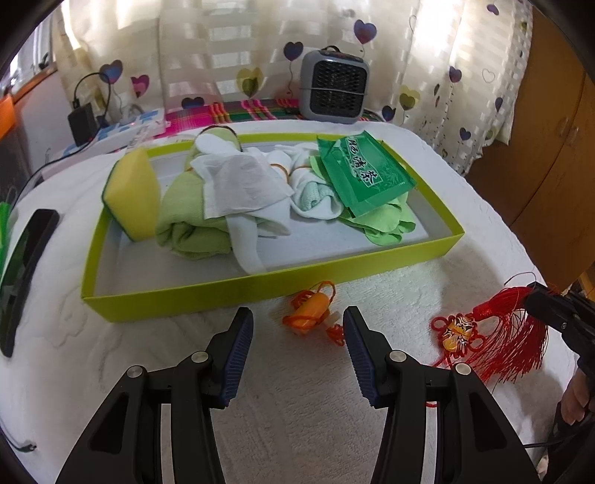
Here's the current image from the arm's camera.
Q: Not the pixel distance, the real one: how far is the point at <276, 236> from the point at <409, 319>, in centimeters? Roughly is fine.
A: 11 centimeters
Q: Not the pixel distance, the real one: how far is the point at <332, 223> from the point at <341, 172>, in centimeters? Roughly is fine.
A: 4 centimeters
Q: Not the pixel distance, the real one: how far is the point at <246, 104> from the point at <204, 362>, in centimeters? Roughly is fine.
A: 46 centimeters
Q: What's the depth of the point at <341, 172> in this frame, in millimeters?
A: Approximately 158 millimeters.
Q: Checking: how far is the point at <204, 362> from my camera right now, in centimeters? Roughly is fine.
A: Maybe 7 centimeters.
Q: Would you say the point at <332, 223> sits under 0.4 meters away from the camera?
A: Yep
